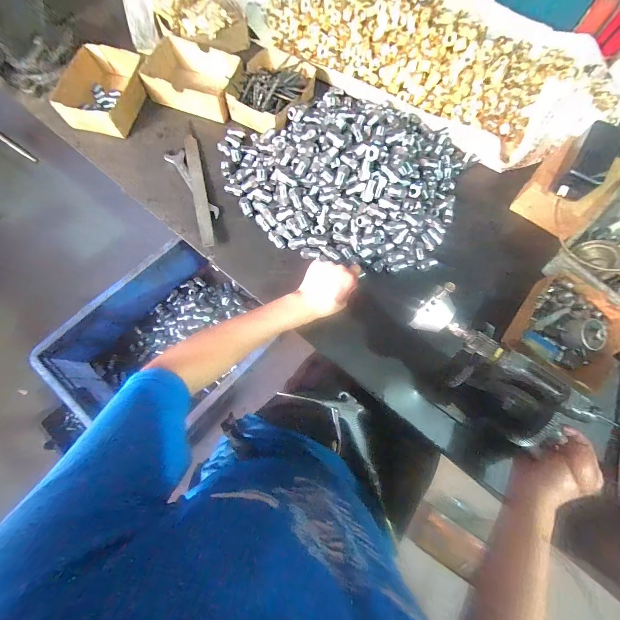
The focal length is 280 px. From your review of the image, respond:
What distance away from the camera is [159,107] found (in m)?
0.584

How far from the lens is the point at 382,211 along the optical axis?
1.502 ft

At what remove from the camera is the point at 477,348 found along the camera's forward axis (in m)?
0.303

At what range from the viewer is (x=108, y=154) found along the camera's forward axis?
0.562 metres

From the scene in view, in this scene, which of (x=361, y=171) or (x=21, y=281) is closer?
(x=361, y=171)

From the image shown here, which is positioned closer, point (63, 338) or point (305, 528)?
point (305, 528)

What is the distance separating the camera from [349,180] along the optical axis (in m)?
0.462

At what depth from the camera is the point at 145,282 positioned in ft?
1.994

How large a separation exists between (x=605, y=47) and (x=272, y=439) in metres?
2.420

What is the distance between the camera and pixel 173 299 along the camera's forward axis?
696 millimetres

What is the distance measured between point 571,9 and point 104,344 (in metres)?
2.518

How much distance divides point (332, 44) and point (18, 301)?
1.461 metres

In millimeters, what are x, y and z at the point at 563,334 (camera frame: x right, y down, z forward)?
(410, 39, 452)

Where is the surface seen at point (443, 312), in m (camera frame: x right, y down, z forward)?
(0.142, 0.003, 0.295)

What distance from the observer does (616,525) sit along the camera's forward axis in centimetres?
42.0

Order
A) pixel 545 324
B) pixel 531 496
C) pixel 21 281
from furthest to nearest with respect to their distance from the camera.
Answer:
pixel 21 281, pixel 545 324, pixel 531 496

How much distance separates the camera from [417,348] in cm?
46.7

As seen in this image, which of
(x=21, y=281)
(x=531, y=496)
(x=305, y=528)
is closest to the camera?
(x=305, y=528)

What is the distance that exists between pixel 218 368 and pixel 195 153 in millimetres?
443

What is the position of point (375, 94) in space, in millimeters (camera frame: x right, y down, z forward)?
(141, -466, 605)

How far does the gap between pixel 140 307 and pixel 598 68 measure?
4.025ft

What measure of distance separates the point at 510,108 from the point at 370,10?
360mm

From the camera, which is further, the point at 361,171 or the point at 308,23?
the point at 308,23
